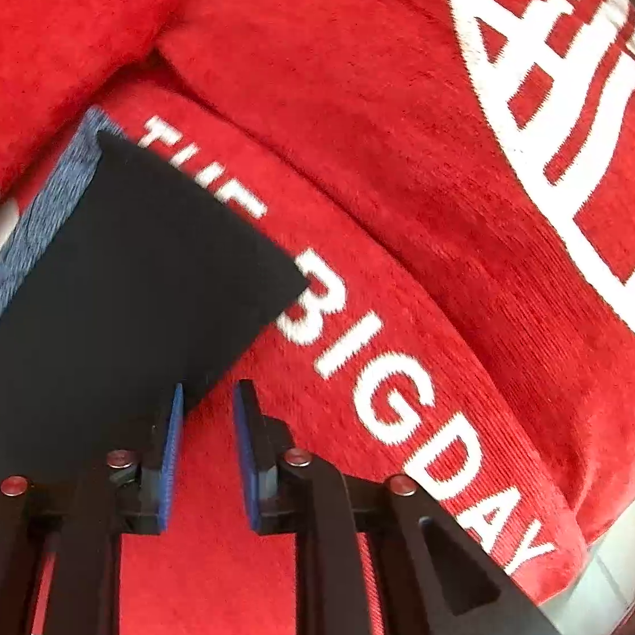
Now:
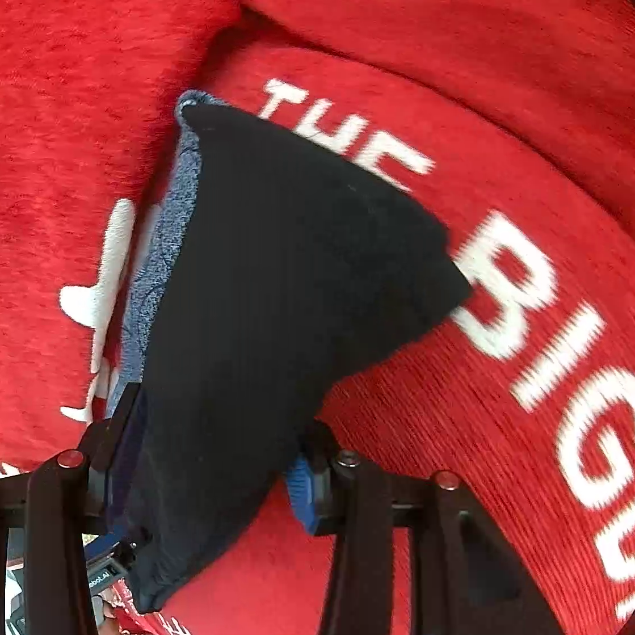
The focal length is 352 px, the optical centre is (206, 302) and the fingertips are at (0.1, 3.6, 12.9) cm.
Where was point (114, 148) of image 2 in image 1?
[1, 141]
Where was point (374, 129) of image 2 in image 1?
[228, 177]
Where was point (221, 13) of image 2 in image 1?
[136, 49]
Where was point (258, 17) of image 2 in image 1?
[160, 62]
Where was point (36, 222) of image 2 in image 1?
out of view
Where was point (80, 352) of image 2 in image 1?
out of view
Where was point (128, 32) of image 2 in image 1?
[55, 38]
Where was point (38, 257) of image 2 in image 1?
out of view
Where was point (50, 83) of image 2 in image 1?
out of view
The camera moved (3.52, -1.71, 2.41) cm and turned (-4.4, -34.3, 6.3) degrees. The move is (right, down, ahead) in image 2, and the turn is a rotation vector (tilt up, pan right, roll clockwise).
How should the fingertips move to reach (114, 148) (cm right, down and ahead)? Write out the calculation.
Same point in image 1: (1, 141)
Lens distortion: too large to triangulate
Depth by eye ≈ 19.6 cm
Right of the camera ≈ -5.6 cm
Down from the camera ≈ -9.5 cm
From the fingertips = (right, down, depth) − fingertips = (-5.6, -9.5, 19.6) − (0.1, 3.6, 12.9) = (-5.7, -13.1, 6.7) cm
Between the fingers? no
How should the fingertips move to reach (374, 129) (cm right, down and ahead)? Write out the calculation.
Same point in image 1: (228, 177)
Lens distortion: too large to triangulate
Depth by eye ≈ 11.3 cm
Right of the camera ≈ 6.5 cm
Down from the camera ≈ -6.7 cm
From the fingertips = (right, down, depth) − fingertips = (6.5, -6.7, 11.3) − (0.1, 3.6, 12.9) = (6.4, -10.3, -1.6) cm
Between the fingers? no
